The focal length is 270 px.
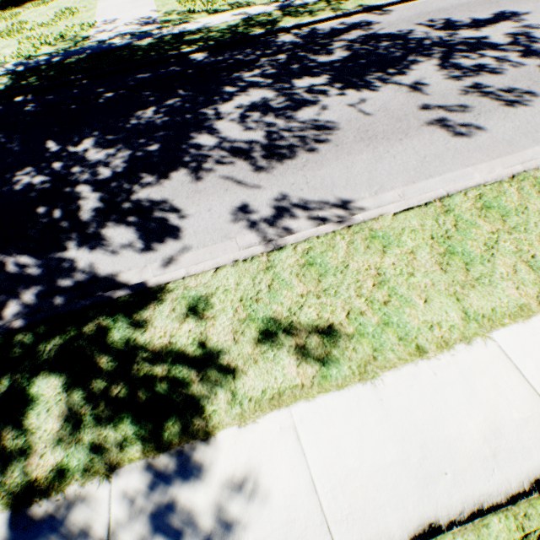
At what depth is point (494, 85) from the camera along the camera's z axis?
19.1ft

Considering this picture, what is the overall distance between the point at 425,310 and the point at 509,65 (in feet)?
23.4

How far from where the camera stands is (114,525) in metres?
2.31

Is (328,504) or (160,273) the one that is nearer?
(328,504)

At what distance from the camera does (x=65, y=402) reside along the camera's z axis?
292 centimetres

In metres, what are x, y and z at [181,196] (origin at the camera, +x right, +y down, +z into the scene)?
(-1.58, -1.32, 4.84)

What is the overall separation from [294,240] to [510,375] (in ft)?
9.01

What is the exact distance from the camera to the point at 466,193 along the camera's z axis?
4004 millimetres

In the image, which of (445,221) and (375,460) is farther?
(445,221)

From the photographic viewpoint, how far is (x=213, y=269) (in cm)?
371

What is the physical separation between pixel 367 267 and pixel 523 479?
7.57ft

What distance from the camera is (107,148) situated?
6035 millimetres

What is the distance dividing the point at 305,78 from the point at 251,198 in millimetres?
4564

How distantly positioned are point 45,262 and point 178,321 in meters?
2.71

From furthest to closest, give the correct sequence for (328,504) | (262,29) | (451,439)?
(262,29), (451,439), (328,504)

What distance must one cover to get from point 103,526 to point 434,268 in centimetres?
425

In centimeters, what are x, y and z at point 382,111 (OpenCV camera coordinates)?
(238, -334, 570)

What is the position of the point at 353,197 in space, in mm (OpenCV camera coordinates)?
(1363, -1185, 4383)

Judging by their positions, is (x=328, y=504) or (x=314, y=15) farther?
(x=314, y=15)

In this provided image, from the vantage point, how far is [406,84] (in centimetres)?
623

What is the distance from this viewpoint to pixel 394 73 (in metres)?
6.59

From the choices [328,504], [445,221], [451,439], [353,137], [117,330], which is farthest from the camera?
[353,137]

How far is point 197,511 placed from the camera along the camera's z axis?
2.30m
